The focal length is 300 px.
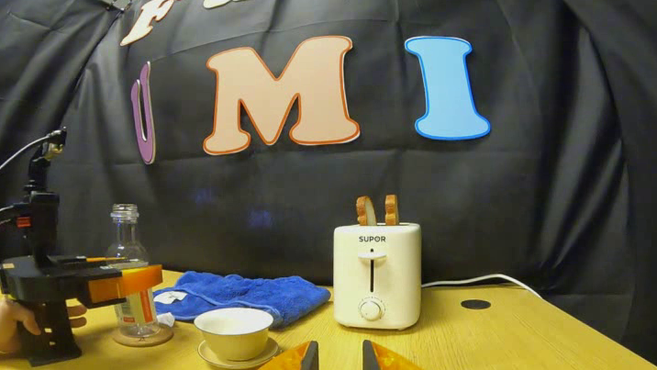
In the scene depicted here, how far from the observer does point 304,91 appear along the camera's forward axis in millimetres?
655

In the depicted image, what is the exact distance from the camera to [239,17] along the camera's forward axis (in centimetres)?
72.7

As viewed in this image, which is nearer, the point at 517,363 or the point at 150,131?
the point at 517,363

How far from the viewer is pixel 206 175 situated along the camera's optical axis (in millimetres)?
713

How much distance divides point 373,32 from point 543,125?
48.1cm

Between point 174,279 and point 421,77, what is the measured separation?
33.18 inches

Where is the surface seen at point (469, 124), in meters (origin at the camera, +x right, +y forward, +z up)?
(0.304, 0.575, 0.159)

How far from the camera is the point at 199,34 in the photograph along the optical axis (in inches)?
29.51

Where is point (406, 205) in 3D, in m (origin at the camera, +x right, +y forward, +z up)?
(0.167, 0.610, -0.047)

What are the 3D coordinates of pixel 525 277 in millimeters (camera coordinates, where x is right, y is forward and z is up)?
(453, 526, -229)

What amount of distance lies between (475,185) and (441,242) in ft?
0.523

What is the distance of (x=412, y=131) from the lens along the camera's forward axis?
61.1 centimetres

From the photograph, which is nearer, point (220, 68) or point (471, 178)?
point (471, 178)

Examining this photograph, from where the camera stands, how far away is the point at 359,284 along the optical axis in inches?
15.34

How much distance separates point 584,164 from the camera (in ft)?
1.570

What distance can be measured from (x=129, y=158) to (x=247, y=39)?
54.7 cm

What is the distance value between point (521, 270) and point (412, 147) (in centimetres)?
40.7

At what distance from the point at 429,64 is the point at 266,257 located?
66.3 centimetres

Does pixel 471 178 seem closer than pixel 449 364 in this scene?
No

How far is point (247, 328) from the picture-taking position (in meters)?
0.277

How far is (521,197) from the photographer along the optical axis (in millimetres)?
536

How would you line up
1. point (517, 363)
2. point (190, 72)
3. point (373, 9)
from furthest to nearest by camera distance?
1. point (190, 72)
2. point (373, 9)
3. point (517, 363)

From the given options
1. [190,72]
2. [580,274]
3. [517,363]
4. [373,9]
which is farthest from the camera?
[190,72]
